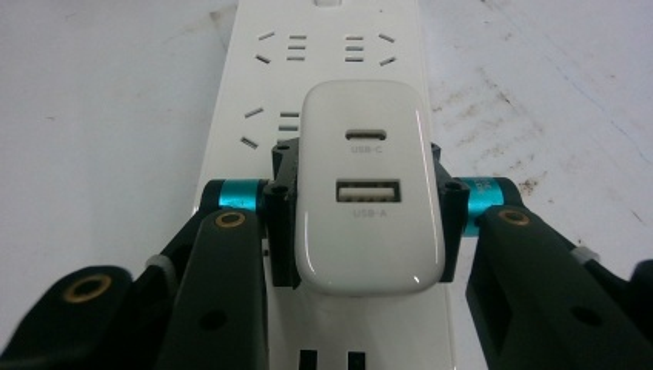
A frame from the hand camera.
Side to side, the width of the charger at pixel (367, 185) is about 3cm.
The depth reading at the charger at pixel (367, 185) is 8cm.
